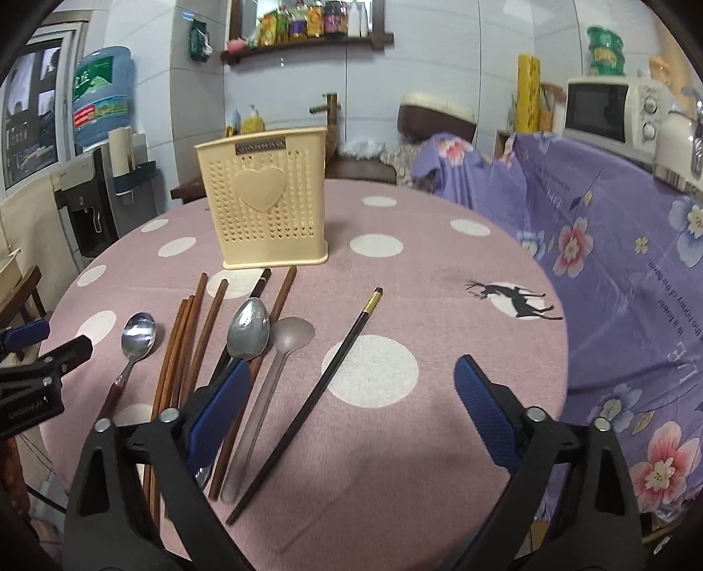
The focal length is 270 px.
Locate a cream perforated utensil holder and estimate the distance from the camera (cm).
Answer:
(268, 202), 27.1 cm

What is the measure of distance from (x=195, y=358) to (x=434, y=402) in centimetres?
18.8

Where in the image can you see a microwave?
[606,110]

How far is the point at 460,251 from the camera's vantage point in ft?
1.15

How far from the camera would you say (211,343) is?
0.690ft

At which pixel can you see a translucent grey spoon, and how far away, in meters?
[288, 336], 0.219 meters

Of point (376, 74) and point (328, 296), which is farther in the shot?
point (376, 74)

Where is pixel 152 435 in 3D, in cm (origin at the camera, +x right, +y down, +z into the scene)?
(-5.5, 4.2, 4.9)

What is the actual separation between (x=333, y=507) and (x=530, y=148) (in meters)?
1.07

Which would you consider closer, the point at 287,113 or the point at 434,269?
the point at 434,269

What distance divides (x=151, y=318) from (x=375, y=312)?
0.22 m

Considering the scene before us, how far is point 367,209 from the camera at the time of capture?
485mm

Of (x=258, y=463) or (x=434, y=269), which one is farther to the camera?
(x=434, y=269)

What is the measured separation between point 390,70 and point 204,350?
1225mm

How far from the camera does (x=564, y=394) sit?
6.11 inches

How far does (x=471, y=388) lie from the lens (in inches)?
3.60

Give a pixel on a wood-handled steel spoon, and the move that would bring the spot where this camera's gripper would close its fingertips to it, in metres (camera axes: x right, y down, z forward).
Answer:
[138,336], offset (-0.194, 0.011, 0.054)

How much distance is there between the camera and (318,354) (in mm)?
206

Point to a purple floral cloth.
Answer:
(615, 263)

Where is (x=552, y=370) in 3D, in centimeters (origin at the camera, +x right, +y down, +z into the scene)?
(17.1, 7.5, 17.6)

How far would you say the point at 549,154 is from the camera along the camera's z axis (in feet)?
2.02

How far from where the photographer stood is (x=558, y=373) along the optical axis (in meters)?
0.17

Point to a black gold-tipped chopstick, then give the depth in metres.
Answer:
[333,369], 0.189 metres
